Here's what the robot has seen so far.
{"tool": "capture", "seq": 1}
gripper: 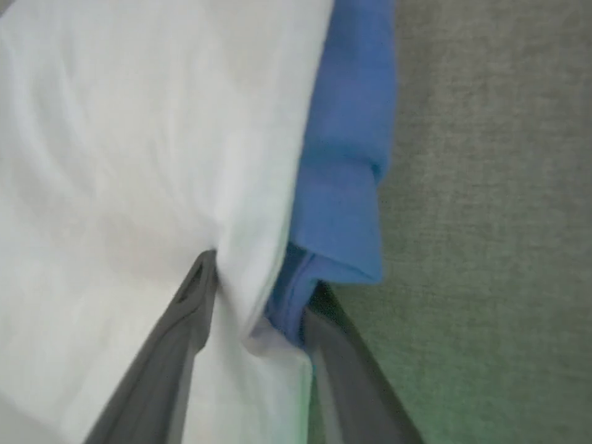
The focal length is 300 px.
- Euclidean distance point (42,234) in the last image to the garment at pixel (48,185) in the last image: 1 in.
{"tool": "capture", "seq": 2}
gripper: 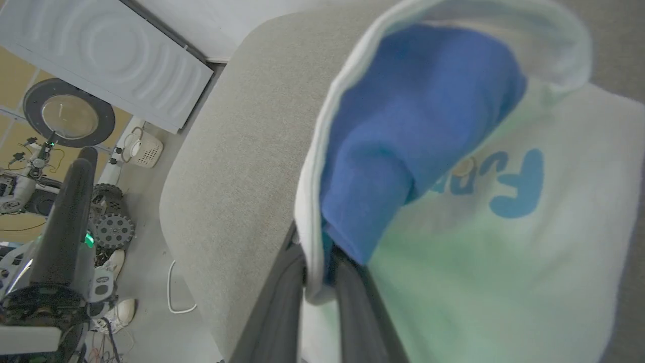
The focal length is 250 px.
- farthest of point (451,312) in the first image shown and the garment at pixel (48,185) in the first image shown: The garment at pixel (48,185) in the first image shown.
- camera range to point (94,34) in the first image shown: 5 in.
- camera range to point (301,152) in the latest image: 10 in.
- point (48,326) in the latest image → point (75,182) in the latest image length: 4 in.
